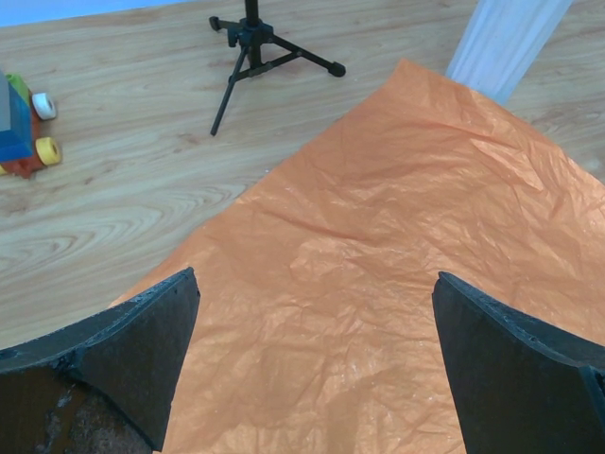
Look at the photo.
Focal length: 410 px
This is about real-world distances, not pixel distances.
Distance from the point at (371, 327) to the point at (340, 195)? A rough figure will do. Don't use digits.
Fourteen centimetres.
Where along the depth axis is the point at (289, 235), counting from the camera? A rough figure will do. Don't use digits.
Forty-two centimetres.
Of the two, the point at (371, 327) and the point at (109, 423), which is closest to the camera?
The point at (109, 423).
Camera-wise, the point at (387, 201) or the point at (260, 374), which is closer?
The point at (260, 374).
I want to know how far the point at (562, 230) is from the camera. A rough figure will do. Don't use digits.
Forty-three centimetres.
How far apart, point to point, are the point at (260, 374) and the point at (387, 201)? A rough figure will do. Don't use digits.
Twenty-one centimetres.
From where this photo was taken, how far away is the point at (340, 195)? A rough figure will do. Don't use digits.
Forty-four centimetres.
